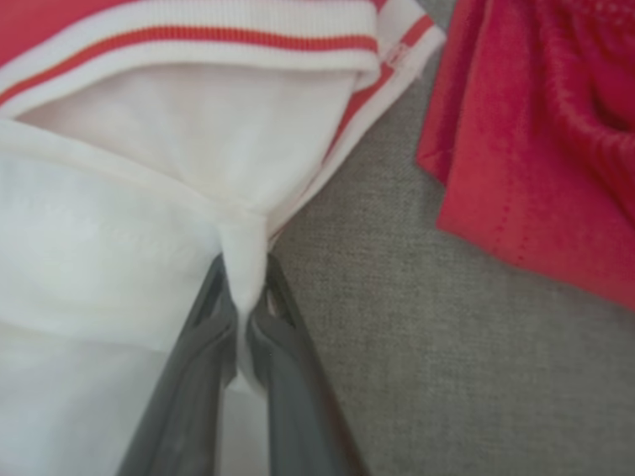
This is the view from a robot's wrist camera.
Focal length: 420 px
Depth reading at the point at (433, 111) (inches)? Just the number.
4.0
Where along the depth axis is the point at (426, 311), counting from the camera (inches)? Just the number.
3.8
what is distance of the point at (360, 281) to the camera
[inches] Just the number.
3.8
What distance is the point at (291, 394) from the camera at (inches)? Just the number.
2.6
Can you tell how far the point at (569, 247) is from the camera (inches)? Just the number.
3.4
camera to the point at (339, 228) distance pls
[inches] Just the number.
3.8
